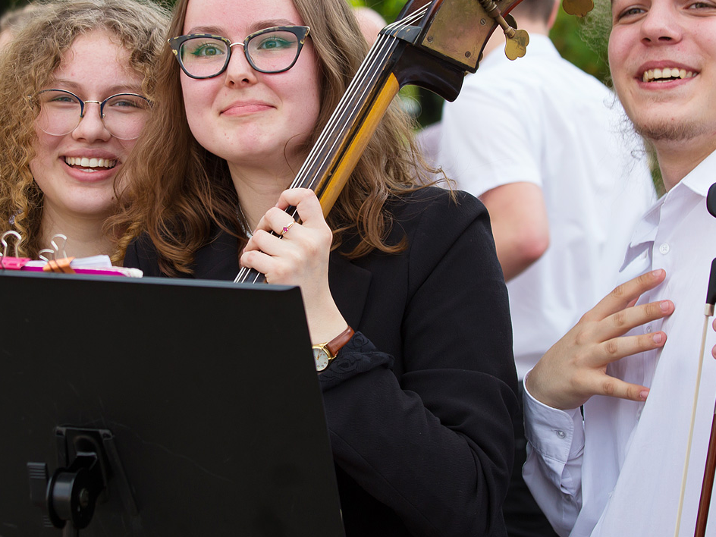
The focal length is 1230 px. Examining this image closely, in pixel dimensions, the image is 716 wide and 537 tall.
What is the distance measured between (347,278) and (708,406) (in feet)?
1.86

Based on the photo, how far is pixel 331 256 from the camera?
6.31 ft

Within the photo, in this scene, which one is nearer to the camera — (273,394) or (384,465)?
(273,394)

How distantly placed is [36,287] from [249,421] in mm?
280

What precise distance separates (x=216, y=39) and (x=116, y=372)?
0.75m

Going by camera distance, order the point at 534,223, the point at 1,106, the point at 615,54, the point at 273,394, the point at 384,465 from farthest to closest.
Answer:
the point at 534,223, the point at 1,106, the point at 615,54, the point at 384,465, the point at 273,394

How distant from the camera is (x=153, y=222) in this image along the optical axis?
2126mm

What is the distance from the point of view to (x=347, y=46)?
2.04 m

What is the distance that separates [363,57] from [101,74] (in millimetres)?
630

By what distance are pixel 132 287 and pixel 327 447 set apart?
27cm

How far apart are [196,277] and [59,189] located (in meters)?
0.45

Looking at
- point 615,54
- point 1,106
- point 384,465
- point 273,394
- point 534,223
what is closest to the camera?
point 273,394

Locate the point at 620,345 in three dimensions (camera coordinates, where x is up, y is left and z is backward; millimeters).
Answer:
(-118, -405, -1910)

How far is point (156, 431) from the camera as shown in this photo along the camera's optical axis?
141 cm

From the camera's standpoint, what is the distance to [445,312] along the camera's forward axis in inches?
73.0

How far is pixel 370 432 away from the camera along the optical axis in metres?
1.64

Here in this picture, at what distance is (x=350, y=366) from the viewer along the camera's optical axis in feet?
5.45

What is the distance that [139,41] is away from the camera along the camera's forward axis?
95.7 inches

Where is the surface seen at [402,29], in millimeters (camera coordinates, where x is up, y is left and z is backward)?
(360, -67, -1852)

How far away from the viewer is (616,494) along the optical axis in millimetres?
1909

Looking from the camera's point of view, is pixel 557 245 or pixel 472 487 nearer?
pixel 472 487

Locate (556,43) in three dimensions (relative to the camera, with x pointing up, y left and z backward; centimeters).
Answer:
(221, -194, -1209)

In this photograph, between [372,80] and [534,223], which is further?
[534,223]
